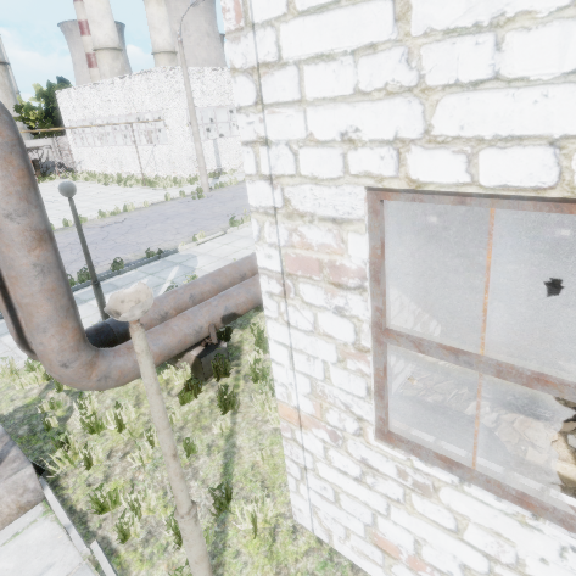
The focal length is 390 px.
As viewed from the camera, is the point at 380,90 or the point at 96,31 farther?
the point at 96,31

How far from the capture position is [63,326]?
5.17m

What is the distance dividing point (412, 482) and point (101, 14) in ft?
167

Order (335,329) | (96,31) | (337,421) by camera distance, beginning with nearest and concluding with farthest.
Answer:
(335,329), (337,421), (96,31)

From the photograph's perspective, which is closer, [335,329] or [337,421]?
[335,329]

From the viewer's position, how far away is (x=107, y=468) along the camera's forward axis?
5.84 meters

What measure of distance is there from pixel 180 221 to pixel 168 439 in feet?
53.1

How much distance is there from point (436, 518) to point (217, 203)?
19.5 m

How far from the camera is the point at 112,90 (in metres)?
31.0

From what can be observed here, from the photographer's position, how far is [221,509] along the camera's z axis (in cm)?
497

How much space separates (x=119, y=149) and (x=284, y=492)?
35.1m

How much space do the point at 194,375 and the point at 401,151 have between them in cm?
622

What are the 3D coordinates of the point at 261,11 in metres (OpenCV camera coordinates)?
(-0.17, -1.83, 2.41)

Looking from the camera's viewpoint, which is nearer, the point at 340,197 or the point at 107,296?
the point at 340,197

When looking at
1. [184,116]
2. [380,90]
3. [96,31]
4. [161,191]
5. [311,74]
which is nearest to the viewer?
[380,90]

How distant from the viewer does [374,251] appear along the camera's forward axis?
263 centimetres

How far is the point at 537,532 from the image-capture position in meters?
2.63

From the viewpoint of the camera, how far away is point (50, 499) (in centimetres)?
533

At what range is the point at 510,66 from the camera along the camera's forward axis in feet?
5.45

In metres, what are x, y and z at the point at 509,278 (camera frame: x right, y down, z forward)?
(5.09, -0.25, 8.62)

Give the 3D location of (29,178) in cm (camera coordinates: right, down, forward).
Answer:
(-293, -128, 454)

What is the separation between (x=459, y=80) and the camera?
5.99ft

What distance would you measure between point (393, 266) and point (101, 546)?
4.65 m
